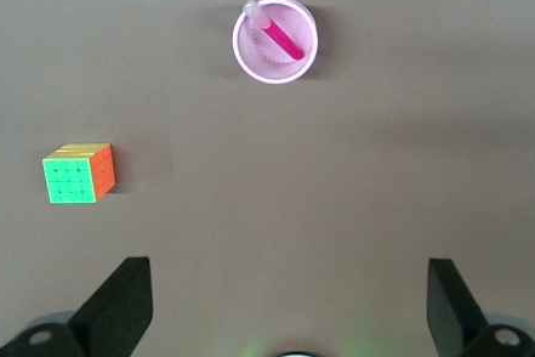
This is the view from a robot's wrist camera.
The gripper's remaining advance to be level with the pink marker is 331 mm.
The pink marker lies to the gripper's left.
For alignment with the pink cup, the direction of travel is left.
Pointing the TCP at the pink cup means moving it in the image up.
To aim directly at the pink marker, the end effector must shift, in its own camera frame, up.
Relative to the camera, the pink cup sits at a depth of 575 mm.
